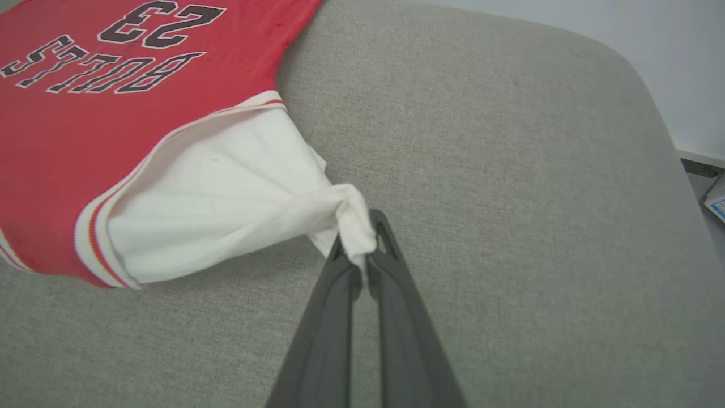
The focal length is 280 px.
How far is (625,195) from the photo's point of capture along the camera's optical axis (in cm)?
19.9

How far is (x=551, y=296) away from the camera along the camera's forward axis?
0.525ft

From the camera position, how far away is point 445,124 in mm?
213

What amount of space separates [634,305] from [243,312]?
0.763ft

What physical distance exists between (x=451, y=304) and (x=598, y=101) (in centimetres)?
24.7

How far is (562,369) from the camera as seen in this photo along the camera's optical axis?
0.469 feet

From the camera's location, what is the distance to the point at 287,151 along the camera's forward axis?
16.1 cm

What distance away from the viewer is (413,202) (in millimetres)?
181

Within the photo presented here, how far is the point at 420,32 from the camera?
27.4cm

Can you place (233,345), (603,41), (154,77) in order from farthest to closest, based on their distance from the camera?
(603,41)
(154,77)
(233,345)

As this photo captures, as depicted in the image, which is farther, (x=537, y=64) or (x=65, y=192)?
(x=537, y=64)

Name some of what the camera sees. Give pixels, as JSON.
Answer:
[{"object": "small box", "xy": [715, 198]}]

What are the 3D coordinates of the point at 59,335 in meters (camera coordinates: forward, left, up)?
(0.142, 0.167, -0.074)

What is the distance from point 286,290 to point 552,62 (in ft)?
1.061

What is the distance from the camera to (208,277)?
0.510 ft

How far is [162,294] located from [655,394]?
28.1cm

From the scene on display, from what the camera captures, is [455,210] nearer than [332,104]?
Yes

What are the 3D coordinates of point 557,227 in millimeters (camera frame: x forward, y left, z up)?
(181, -131, -18)
